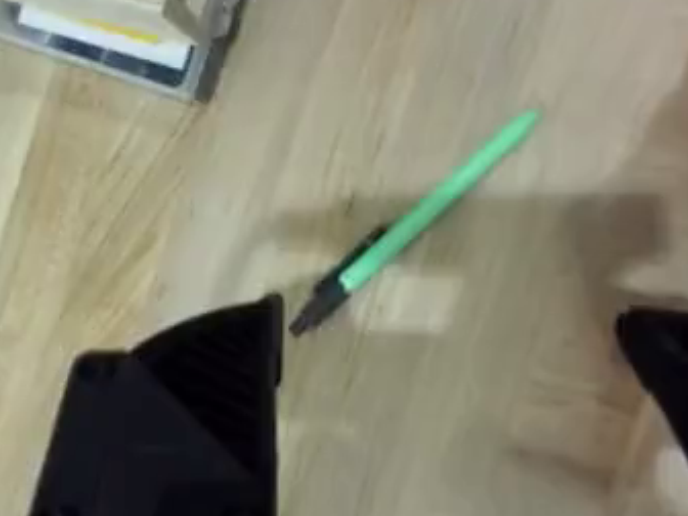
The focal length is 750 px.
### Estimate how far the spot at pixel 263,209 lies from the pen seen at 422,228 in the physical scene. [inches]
3.1 inches

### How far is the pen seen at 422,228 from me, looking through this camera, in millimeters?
342 millimeters

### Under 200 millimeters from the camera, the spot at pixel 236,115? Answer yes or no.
no

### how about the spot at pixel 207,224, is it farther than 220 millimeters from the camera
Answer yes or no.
yes

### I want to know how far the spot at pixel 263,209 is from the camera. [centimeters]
36.2 centimeters

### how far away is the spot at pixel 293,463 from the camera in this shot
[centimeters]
34.8 centimeters

